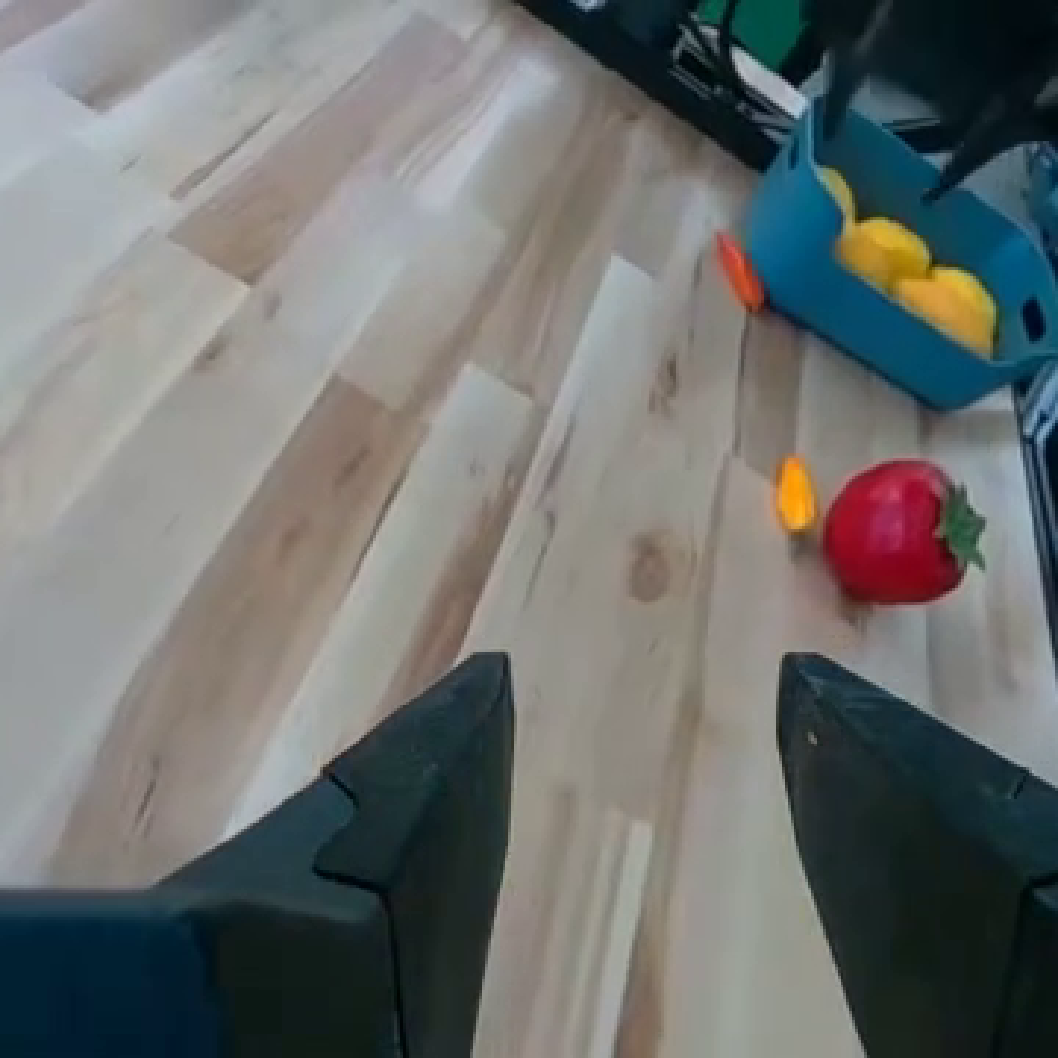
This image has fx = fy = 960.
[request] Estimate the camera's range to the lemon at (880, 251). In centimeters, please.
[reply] The depth is 59.4 cm.
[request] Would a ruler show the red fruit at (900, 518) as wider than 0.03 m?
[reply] Yes.
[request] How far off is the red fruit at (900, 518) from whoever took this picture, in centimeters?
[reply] About 42.3 cm from the camera.
